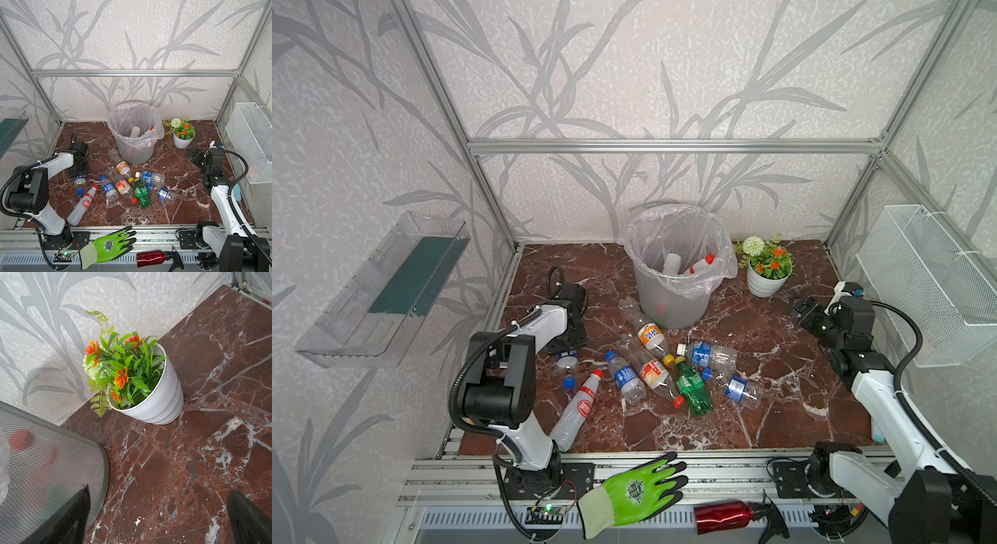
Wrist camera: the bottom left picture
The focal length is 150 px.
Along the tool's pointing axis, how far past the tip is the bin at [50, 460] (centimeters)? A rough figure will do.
14 centimeters.

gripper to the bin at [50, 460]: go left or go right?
Left.

